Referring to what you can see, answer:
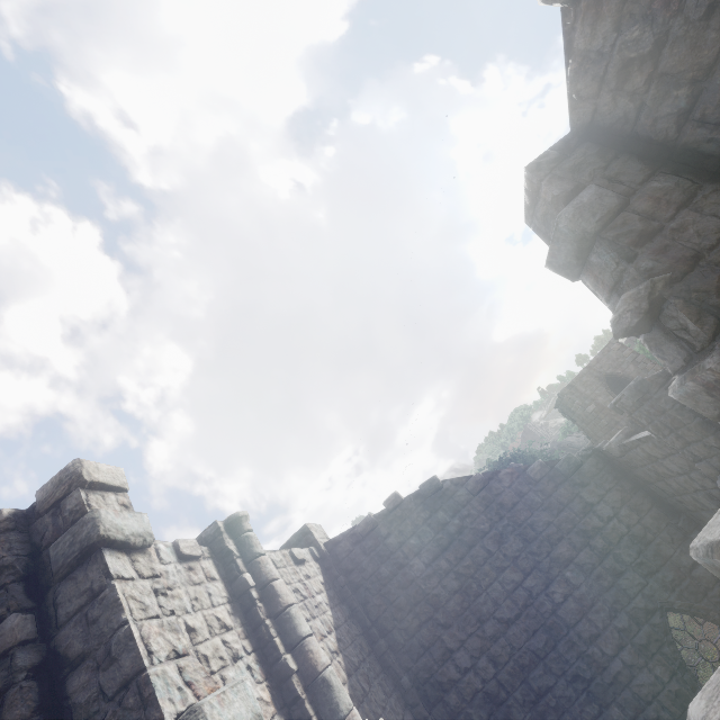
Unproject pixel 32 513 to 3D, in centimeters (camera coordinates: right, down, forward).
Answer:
(-415, 194, 456)

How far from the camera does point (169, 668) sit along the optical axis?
138 inches

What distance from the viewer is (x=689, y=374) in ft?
11.0

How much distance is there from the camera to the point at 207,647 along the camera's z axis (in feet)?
18.7

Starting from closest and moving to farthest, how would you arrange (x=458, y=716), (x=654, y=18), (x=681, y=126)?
1. (x=654, y=18)
2. (x=681, y=126)
3. (x=458, y=716)

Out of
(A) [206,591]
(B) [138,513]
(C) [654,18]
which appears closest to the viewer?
(C) [654,18]

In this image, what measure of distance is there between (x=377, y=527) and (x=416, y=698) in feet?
14.0

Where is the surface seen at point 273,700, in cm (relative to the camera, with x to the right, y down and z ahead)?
(-143, 566, 598)

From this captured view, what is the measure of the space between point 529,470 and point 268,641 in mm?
8582

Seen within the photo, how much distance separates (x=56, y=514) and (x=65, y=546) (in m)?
0.55

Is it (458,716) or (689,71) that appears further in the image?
(458,716)

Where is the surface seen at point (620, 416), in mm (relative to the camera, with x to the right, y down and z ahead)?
(18798, 4101, 25984)

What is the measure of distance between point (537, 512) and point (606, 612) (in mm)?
2687

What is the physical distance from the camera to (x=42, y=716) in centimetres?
327

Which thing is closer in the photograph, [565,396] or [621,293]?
[621,293]

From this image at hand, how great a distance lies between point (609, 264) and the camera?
12.9 ft

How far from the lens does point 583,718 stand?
866 cm

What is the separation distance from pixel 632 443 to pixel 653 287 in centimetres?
752

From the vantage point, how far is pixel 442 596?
1051cm

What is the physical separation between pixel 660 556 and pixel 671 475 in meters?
2.55

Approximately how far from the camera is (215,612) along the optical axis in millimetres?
6398

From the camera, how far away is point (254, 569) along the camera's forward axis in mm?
7672

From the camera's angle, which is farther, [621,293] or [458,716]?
[458,716]
